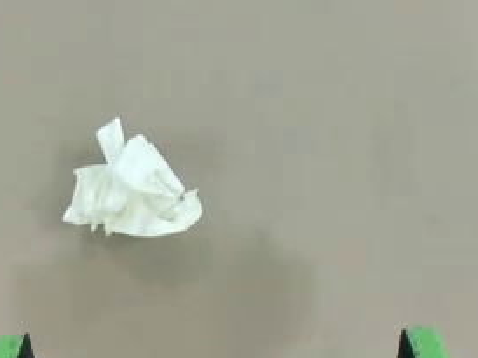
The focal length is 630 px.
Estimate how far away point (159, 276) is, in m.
0.35
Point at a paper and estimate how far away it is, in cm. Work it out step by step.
Position in the image: (129, 184)
Edges: (78, 167), (200, 200)
Size in the image = sqrt((200 - 78)**2 + (200 - 167)**2) = 126 px
Real size ~ 6.8 cm
Distance = focal length * real size / size in the image = 630 * 6.8 / 126 = 34.0 cm
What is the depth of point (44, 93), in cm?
35.0
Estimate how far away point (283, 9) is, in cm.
37.0
